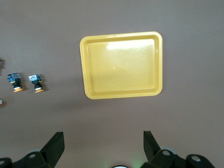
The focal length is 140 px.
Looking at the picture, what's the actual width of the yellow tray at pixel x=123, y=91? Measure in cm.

around 33.3 cm

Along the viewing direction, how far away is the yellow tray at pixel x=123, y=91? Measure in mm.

around 604 mm

